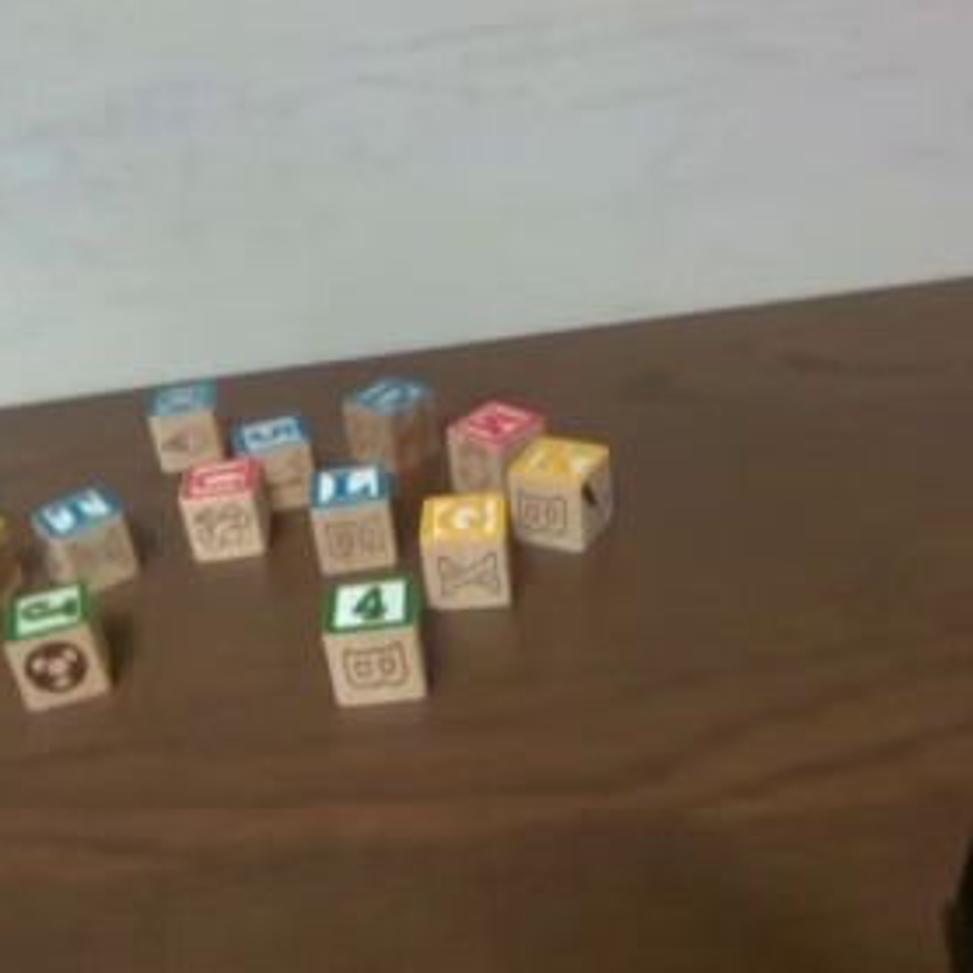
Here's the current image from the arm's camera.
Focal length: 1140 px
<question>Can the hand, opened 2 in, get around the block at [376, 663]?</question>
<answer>yep</answer>
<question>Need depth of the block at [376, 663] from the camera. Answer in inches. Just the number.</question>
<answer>14.5</answer>
